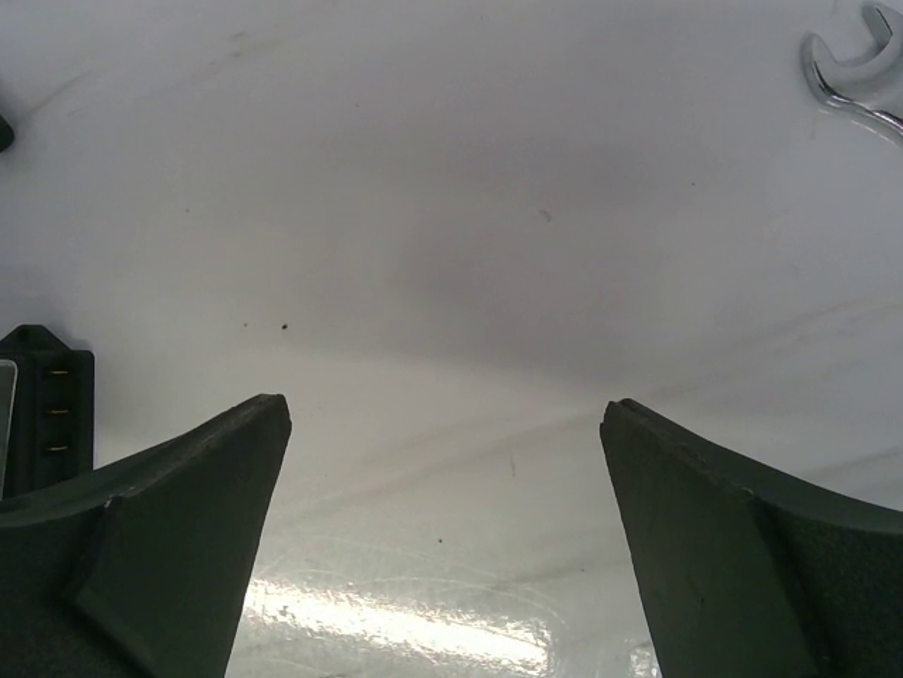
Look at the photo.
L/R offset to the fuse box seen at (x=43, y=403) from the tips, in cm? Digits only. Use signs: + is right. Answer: -15.4
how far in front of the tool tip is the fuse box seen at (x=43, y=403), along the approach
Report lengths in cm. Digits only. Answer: 3.6
